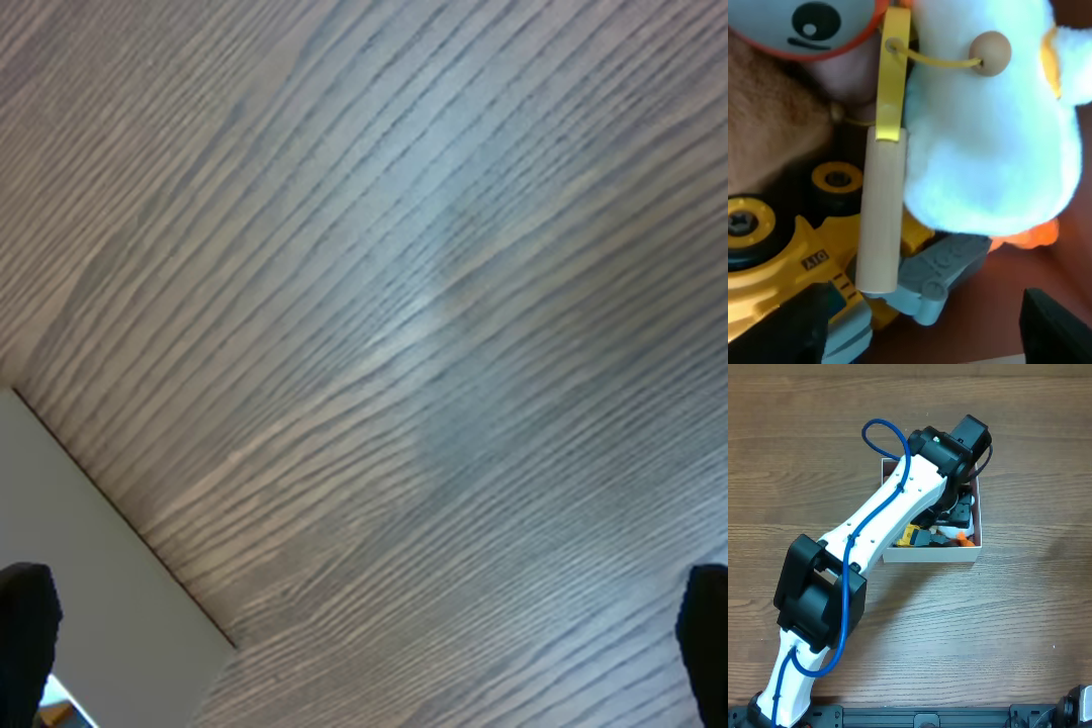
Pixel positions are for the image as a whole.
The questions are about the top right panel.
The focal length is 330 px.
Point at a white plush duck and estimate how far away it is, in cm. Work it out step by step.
Position in the image: (986, 131)
Edges: (905, 106), (1078, 124)
Size in the image = √((1078 − 905)² + (124 − 106)²) = 174 px
Physical size ≈ 5.7 cm
Distance from the camera = focal length × physical size / size in the image = 330 × 5.7 / 174 = 10.8 cm
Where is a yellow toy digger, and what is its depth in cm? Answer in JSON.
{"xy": [753, 268], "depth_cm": 10.5}
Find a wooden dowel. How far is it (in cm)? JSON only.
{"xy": [877, 218], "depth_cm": 11.1}
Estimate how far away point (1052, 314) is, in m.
0.076
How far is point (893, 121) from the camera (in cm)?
10.5
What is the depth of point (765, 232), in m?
0.110
